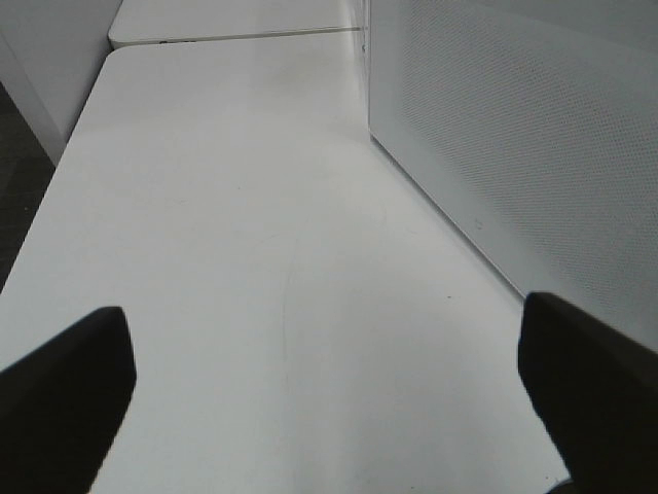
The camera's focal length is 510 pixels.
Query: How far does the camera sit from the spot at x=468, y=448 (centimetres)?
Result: Approximately 32.7 cm.
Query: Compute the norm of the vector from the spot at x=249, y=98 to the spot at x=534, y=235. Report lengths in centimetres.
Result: Around 37.0 cm, point to point.
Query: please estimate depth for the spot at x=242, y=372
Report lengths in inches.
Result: Around 14.6 in.
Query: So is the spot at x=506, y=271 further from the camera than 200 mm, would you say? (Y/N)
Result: Y
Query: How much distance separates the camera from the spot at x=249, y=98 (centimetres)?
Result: It's roughly 59.2 cm from the lens.
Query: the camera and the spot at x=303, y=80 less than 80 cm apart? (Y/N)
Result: Y
